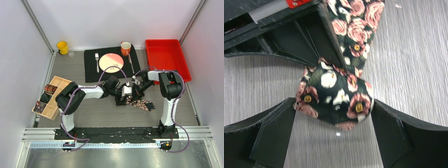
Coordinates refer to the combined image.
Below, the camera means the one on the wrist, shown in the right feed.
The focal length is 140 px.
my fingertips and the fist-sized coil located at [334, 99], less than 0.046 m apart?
Yes.
